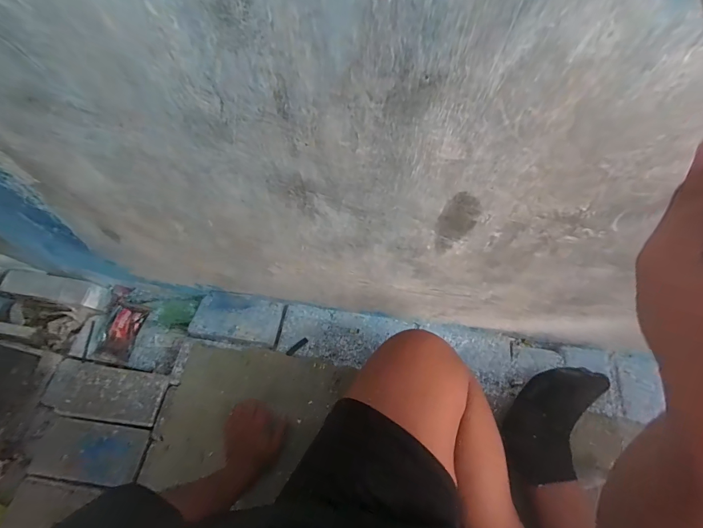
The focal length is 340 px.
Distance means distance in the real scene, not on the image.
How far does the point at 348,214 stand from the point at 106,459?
68.7 centimetres

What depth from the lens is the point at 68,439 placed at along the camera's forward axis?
0.675m

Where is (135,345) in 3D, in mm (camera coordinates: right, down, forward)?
(-521, 196, 807)

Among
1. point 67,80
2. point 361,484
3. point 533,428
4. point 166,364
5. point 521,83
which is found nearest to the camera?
point 521,83

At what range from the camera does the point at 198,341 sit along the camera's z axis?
30.09 inches

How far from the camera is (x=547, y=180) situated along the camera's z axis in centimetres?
37.7

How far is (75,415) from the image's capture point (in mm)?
692

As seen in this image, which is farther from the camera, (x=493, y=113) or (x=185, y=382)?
(x=185, y=382)

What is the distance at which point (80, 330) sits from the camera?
0.830 m

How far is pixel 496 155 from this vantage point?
36.1 cm

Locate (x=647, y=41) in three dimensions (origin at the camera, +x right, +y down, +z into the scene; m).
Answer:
(0.218, -0.163, 0.250)

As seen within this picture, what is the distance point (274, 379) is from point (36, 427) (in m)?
0.519

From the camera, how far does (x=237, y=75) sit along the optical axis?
1.079ft

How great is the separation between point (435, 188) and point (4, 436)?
3.048 feet

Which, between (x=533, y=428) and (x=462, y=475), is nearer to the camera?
(x=462, y=475)

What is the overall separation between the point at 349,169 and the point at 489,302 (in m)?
0.404

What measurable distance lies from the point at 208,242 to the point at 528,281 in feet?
1.883

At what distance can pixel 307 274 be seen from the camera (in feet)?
2.257

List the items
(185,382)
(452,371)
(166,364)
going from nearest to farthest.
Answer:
(452,371) → (185,382) → (166,364)

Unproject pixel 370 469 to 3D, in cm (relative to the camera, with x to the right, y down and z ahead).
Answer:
(2.8, 31.4, 50.5)

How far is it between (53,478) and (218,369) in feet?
1.139

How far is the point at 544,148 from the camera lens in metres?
0.343

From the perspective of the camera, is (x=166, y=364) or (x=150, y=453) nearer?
(x=150, y=453)
